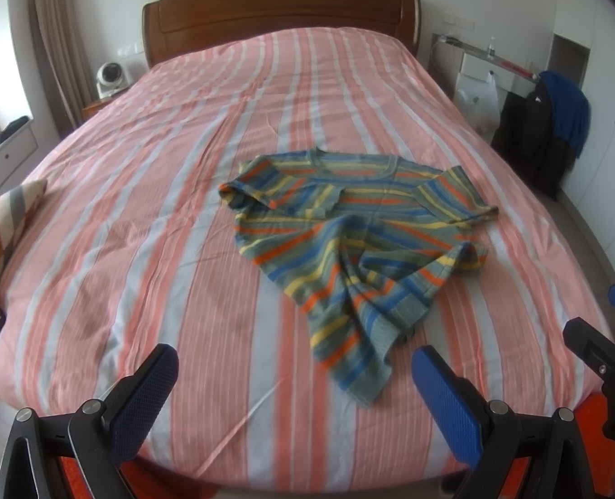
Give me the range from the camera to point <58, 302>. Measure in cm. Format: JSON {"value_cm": 28.5}
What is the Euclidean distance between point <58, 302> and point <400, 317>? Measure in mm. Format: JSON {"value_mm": 465}
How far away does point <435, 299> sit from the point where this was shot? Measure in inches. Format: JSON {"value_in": 12.6}
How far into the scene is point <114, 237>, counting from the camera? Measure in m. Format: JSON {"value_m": 0.380}
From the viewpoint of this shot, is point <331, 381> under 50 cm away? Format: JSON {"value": true}
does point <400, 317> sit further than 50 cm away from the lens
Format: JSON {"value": false}
